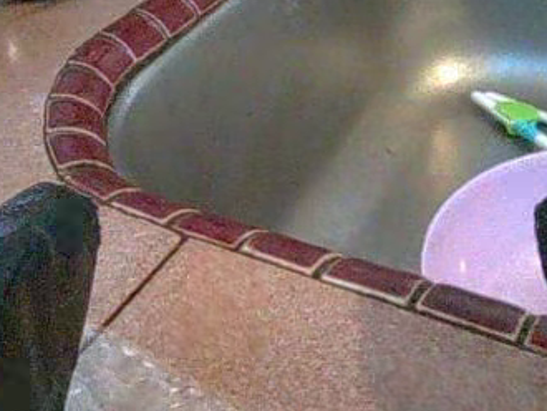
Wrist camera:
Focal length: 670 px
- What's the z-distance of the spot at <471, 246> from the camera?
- 27.2cm
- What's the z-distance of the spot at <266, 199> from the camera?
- 31.4cm
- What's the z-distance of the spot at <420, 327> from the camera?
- 11.7cm
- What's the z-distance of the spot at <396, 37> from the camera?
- 38.6cm
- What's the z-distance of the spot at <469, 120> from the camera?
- 40.5cm
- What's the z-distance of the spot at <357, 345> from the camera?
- 11.7cm
